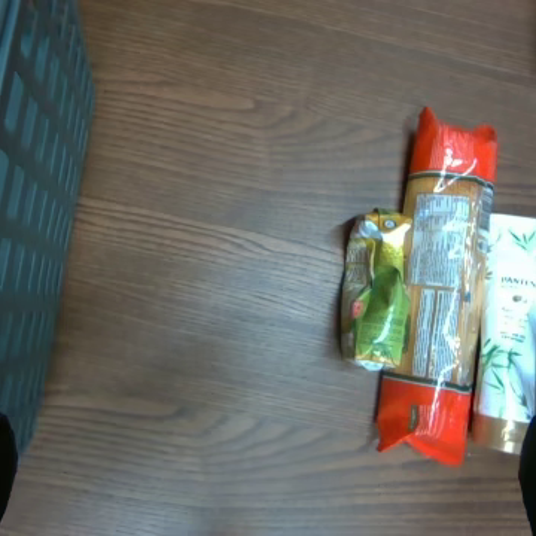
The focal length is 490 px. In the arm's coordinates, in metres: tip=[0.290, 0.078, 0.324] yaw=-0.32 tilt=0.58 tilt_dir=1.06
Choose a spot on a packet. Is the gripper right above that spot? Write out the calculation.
Packet: pixel (375, 302)
Spot straight below the gripper: (212, 349)
Error right in the image ~ 0.129 m
Error up in the image ~ 0.040 m
Image right, in the arm's axes = (cos(yaw), sin(yaw)) = (cos(-0.32), sin(-0.32)) = (0.949, -0.315)
Image up, in the arm's axes = (-sin(yaw), cos(yaw)) = (0.315, 0.949)
Move = error right * image right + error up * image up = 0.129 * (0.949, -0.315) + 0.040 * (0.315, 0.949) = (0.135, -0.003) m
Goal = tip + move = (0.290, 0.078) + (0.135, -0.003) = (0.425, 0.075) m
Distance to move = sqrt(0.135**2 + (-0.003)**2) = 0.135 m
Lined up (within 0.02 m)? 0.135 >= 0.02, so no
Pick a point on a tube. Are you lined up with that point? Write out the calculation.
Tube: pixel (529, 238)
Spot straight below the gripper: (212, 349)
Error right in the image ~ 0.285 m
Error up in the image ~ 0.102 m
Image right, in the arm's axes = (cos(yaw), sin(yaw)) = (cos(-0.32), sin(-0.32)) = (0.949, -0.315)
Image up, in the arm's axes = (-sin(yaw), cos(yaw)) = (0.315, 0.949)
Move = error right * image right + error up * image up = 0.285 * (0.949, -0.315) + 0.102 * (0.315, 0.949) = (0.303, 0.007) m
Goal = tip + move = (0.290, 0.078) + (0.303, 0.007) = (0.593, 0.085) m
Distance to move = sqrt(0.303**2 + 0.007**2) = 0.303 m
Lined up (within 0.02 m)? 0.303 >= 0.02, so no
